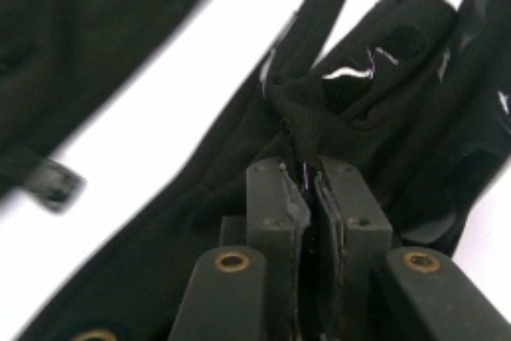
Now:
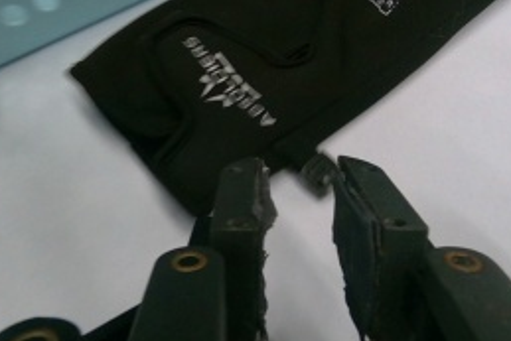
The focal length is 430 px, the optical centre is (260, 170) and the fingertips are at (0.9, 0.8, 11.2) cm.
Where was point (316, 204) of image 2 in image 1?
[55, 217]
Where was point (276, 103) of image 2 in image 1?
out of view
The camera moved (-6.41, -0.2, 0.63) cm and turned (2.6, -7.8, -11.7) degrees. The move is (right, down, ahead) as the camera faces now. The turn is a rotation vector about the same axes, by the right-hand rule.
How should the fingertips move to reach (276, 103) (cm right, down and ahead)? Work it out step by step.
Match in image 1: out of view, so can't triangulate
Depth ≈ 16.5 cm
Right of the camera = (x − centre x) × depth / focal length = (276 − 260) × 16.5 / 430 = 0.6 cm
Down from the camera = (y − centre y) × depth / focal length = (103 − 170) × 16.5 / 430 = -2.6 cm
From the fingertips = (right, down, depth) − fingertips = (0.6, -2.6, 16.5) − (0.9, 0.8, 11.2) = (-0.3, -3.4, 5.3) cm
Between the fingers? no
